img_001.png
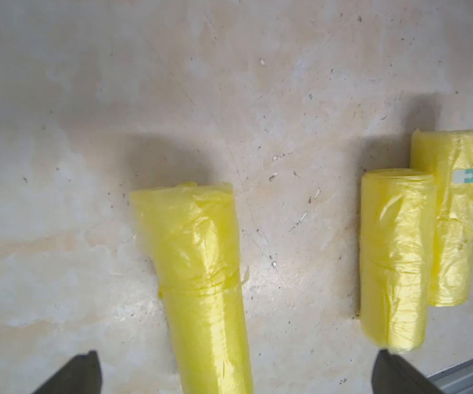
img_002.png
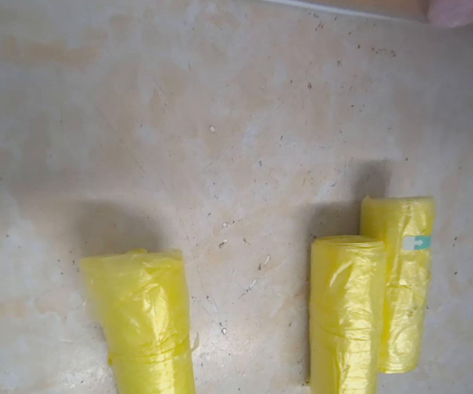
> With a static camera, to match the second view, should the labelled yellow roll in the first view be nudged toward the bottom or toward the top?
toward the bottom
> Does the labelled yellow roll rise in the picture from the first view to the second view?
no
